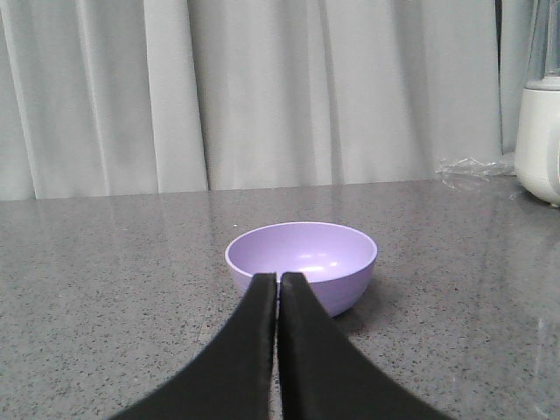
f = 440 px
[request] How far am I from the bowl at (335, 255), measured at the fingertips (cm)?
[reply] 31.2
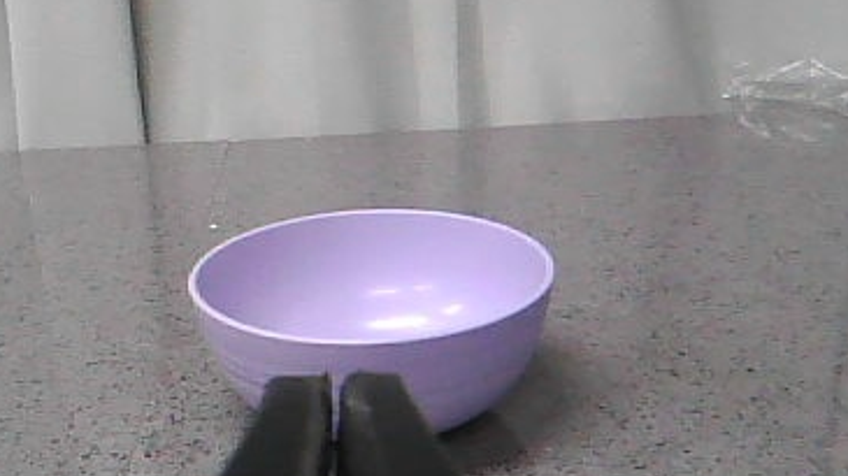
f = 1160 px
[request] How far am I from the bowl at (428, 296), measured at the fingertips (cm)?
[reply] 35.2
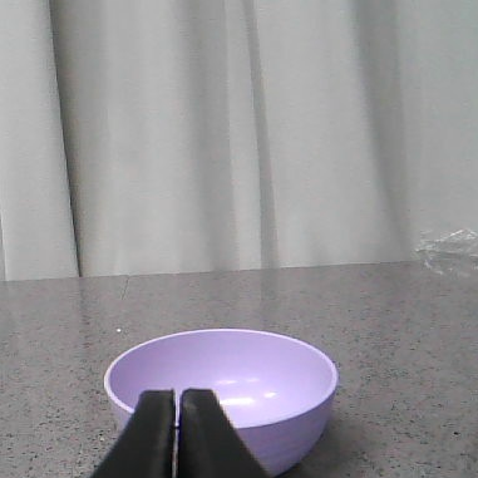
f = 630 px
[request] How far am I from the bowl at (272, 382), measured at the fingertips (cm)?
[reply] 29.0
